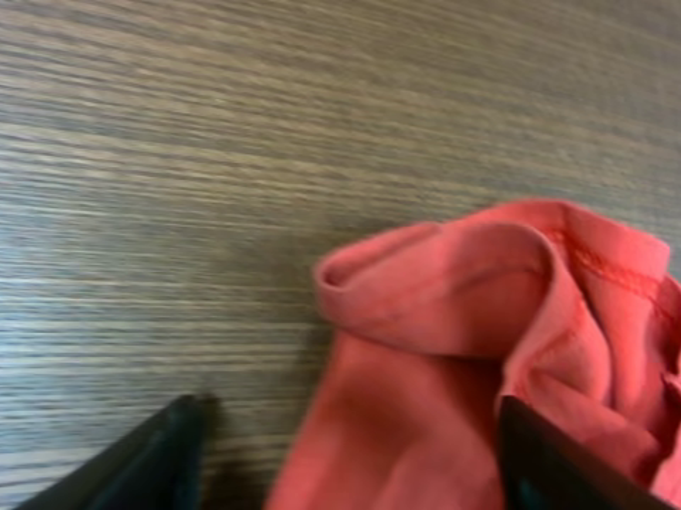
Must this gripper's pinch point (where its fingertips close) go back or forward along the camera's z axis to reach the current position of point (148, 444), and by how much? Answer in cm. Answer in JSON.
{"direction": "back", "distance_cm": 2.3}

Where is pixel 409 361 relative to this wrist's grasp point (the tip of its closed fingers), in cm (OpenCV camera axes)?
(1.5, -0.8, 1.7)

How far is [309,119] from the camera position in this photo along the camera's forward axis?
12.3 centimetres

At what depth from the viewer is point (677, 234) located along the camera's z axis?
0.16 meters

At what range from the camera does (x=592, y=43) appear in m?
0.16

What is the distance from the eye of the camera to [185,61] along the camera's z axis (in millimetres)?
115

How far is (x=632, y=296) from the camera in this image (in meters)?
0.12

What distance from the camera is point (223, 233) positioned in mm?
111

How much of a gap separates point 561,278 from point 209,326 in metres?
0.08

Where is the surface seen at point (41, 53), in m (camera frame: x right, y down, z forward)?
(-0.068, -0.046, 0.106)

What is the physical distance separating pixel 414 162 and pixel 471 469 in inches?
3.22

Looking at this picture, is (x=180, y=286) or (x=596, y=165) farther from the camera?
(x=596, y=165)

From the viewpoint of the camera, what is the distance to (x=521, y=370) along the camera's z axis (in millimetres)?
110

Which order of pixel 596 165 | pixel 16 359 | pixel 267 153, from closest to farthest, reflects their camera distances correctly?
pixel 16 359, pixel 267 153, pixel 596 165

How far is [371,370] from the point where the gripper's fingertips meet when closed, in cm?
1.7

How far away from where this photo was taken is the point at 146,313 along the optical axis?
10.3 cm

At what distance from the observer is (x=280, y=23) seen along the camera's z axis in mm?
124

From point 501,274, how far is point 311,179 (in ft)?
0.17

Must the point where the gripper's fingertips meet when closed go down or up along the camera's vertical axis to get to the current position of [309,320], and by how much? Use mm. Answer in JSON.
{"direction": "up", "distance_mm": 18}

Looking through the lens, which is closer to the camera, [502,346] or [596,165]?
[502,346]

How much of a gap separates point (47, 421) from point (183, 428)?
0.03 metres

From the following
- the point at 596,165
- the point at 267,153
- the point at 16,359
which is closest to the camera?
the point at 16,359

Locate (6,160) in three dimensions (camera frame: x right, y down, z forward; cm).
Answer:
(-7.2, -2.0, 10.0)

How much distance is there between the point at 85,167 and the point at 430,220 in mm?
86

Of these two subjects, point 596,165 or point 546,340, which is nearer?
point 546,340

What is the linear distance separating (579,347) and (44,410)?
12.0 centimetres

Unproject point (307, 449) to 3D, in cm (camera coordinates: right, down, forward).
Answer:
(-0.8, 4.6, 10.8)
